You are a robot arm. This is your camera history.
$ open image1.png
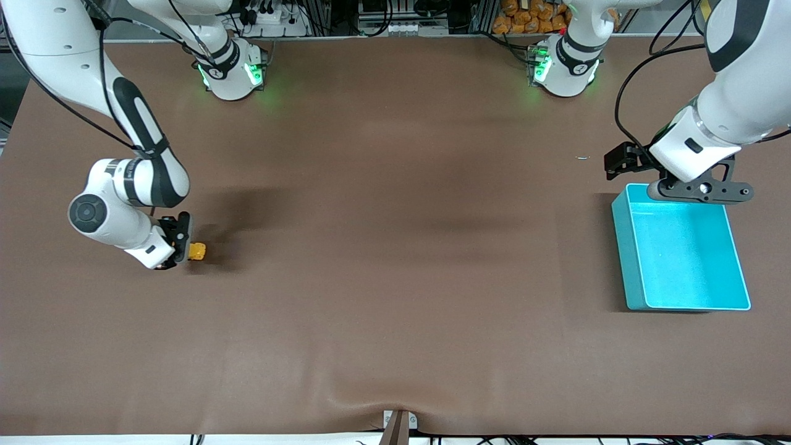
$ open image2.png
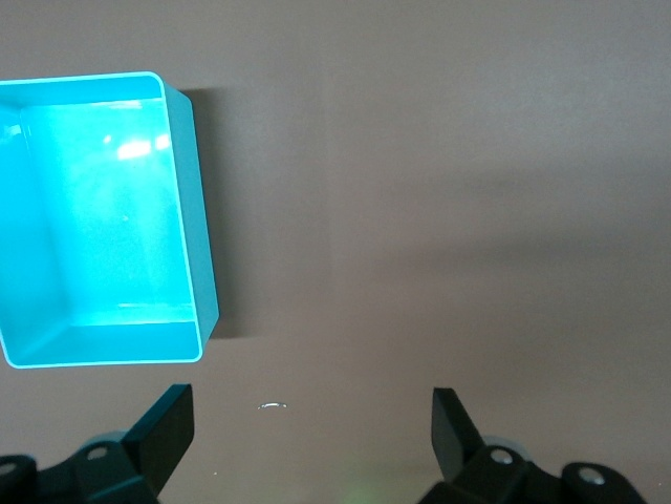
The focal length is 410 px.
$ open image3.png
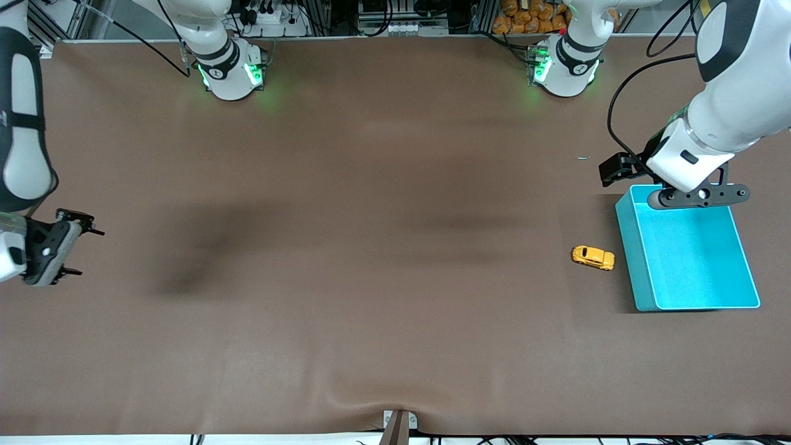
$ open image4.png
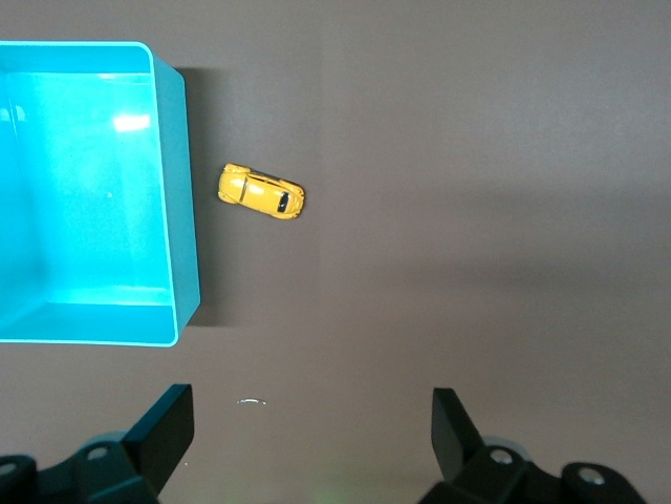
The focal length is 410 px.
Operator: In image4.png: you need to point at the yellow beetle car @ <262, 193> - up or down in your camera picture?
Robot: up
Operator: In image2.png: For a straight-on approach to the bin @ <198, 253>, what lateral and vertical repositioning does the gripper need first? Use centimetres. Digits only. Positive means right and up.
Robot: (-16.5, 3.6)
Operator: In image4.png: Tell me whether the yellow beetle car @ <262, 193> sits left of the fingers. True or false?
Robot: true
